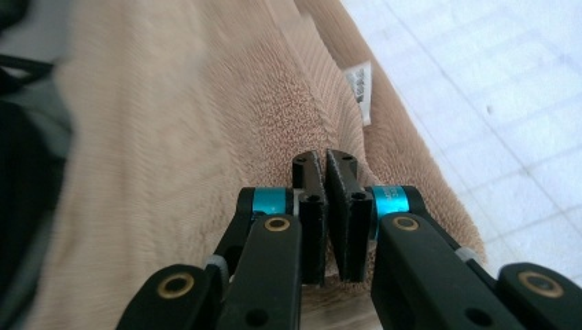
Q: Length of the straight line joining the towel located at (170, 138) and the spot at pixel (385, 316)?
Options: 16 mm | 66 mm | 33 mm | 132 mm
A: 132 mm
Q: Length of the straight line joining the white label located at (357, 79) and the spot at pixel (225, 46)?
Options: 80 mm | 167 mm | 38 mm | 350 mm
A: 80 mm
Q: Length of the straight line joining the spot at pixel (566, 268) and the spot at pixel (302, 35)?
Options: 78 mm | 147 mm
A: 147 mm
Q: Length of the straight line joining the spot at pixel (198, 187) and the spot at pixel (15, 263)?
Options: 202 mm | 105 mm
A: 202 mm
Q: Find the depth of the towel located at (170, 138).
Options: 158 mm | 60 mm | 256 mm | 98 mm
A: 158 mm
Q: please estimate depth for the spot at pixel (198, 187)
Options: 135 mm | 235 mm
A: 135 mm
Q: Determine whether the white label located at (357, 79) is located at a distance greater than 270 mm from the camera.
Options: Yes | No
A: No
